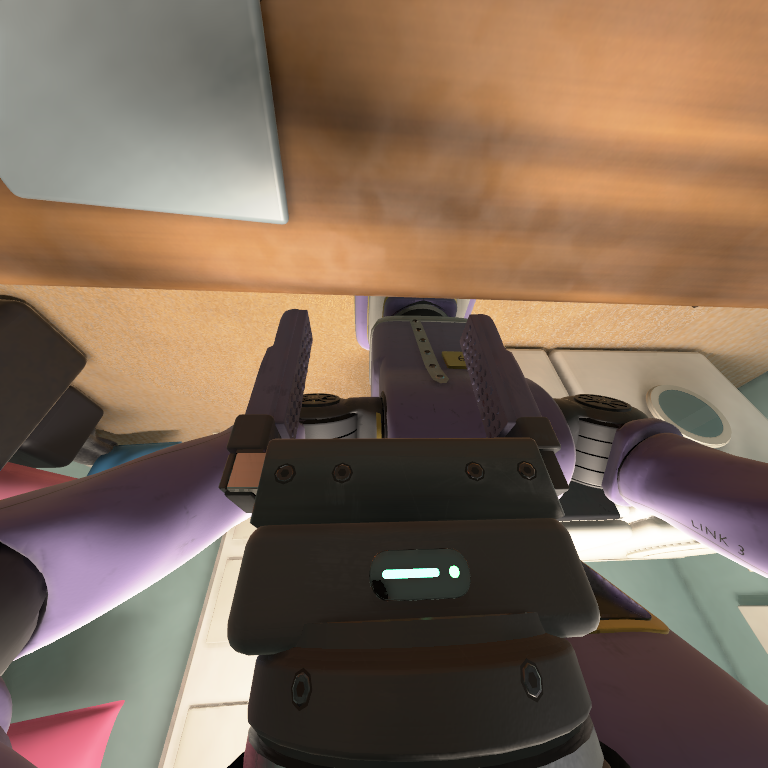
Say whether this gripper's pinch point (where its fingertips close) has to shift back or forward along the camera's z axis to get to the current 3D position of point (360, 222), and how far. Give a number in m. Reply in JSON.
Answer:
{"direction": "forward", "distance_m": 0.043}

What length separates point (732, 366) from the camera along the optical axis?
1.646 meters

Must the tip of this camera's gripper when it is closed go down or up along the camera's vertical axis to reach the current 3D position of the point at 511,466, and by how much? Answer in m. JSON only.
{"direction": "down", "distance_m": 0.046}

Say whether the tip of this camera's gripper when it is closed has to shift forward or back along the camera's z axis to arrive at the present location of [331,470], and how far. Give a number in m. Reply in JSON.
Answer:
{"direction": "back", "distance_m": 0.062}

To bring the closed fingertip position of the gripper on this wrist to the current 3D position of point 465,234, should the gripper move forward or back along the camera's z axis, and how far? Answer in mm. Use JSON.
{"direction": "forward", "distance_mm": 51}

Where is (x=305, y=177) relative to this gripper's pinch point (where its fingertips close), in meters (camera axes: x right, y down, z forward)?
(-0.044, -0.085, 0.024)

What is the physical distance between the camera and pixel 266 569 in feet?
0.173

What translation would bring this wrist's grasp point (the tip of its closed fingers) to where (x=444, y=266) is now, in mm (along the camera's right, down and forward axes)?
(40, -55, 68)

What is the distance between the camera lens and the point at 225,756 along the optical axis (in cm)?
138.4

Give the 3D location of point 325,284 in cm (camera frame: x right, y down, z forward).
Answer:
(-4.2, -7.1, 20.3)

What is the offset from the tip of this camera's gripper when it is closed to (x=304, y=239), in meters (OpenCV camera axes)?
(-0.052, -0.064, 0.050)

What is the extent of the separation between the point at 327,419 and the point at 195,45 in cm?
23.5

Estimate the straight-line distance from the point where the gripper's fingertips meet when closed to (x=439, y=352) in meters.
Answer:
0.265

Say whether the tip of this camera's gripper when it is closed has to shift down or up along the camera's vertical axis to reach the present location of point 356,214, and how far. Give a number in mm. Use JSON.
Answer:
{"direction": "up", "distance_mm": 74}

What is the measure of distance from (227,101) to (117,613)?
2840mm

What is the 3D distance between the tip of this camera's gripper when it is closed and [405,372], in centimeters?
20.7

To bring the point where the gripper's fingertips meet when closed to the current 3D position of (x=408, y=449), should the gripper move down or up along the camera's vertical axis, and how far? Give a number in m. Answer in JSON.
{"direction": "down", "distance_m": 0.042}

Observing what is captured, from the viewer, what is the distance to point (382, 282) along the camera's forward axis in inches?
8.00

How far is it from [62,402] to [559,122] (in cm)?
221.3

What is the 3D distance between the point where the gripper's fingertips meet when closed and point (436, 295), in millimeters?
105
